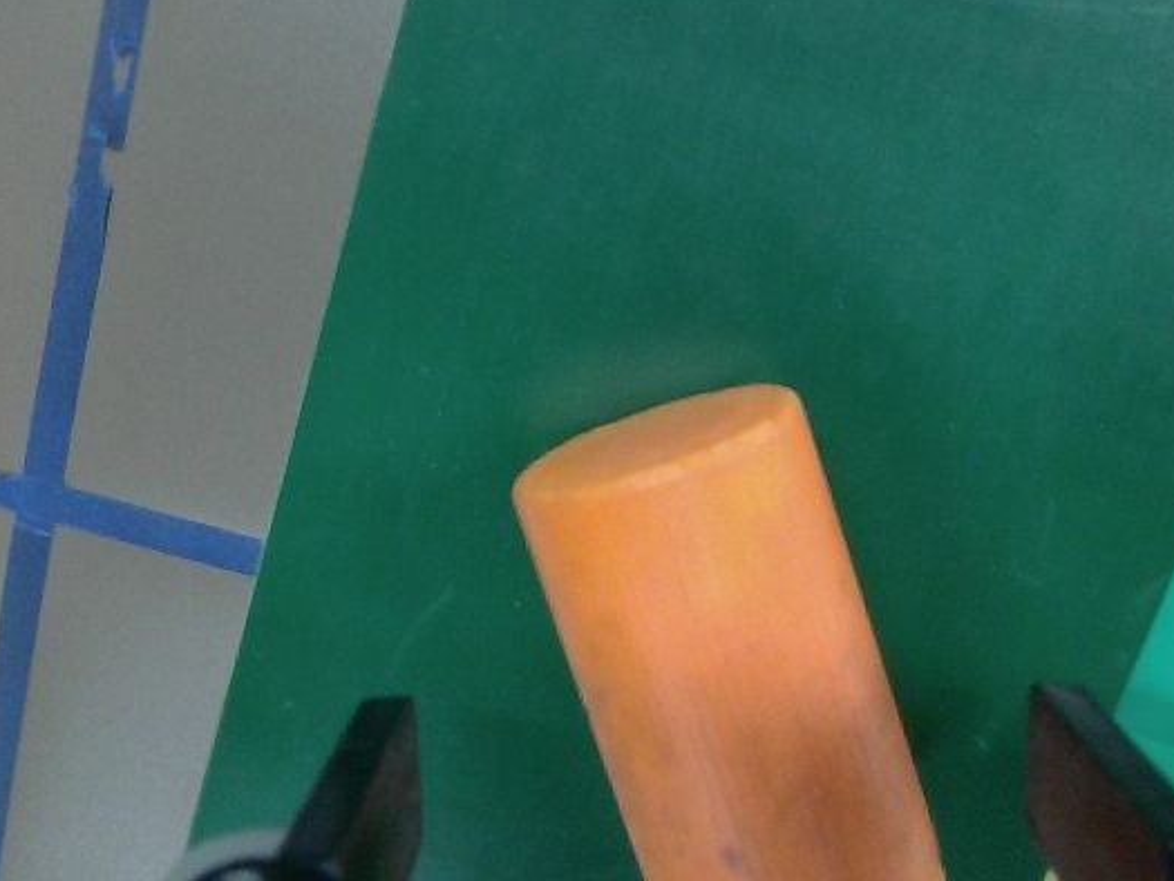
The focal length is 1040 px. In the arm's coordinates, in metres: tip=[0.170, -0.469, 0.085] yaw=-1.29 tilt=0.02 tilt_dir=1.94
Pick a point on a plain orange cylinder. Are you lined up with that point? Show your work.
Plain orange cylinder: at (714, 636)
Going straight down, the gripper lands at: (716, 718)
Offset right in the picture ≈ 0.000 m
Offset up in the picture ≈ 0.018 m
Picture right, in the arm's axes = (cos(yaw), sin(yaw)) = (cos(-1.29), sin(-1.29)) = (0.277, -0.961)
Picture up, in the arm's axes = (-sin(yaw), cos(yaw)) = (0.961, 0.277)
Move = offset right * picture right + offset up * picture up = 0.000 * (0.277, -0.961) + 0.018 * (0.961, 0.277) = (0.017, 0.005) m
Target = tip + move = (0.170, -0.469) + (0.017, 0.005) = (0.187, -0.464) m
Length of the move = sqrt(0.017^2 + 0.005^2) = 0.018 m
Lined up (within 0.02 m)? 0.018 < 0.02, so yes
